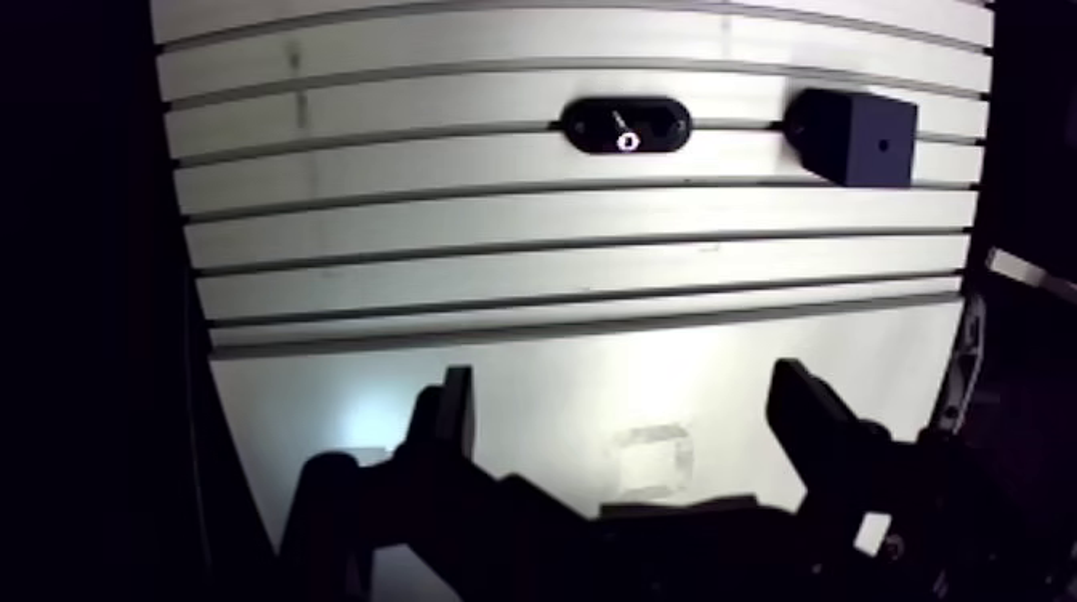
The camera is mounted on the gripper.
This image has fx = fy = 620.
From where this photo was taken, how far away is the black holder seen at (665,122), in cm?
46.1 centimetres
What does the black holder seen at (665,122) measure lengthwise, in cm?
11.6 centimetres
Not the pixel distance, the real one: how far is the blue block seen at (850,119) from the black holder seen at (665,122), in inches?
6.0 inches
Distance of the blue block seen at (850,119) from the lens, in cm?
41.7 centimetres
